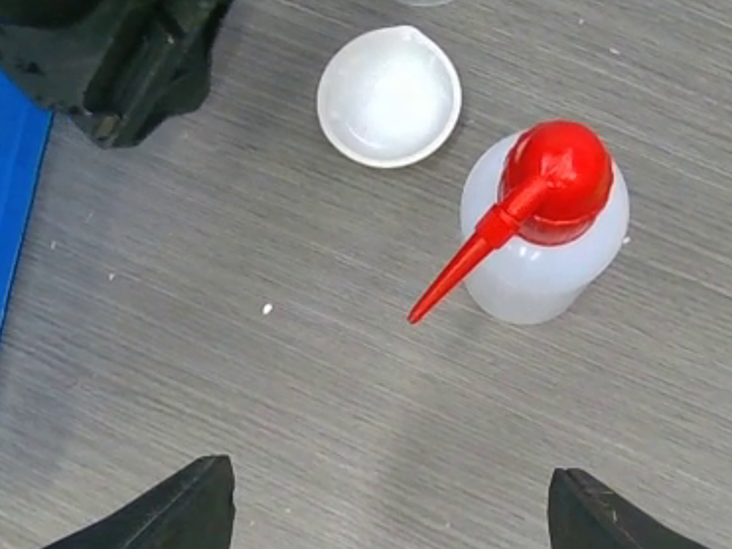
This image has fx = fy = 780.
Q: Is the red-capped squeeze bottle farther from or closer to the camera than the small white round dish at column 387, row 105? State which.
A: closer
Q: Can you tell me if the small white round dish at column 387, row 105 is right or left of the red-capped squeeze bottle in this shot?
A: left
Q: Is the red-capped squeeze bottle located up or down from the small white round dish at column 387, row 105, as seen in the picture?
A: down
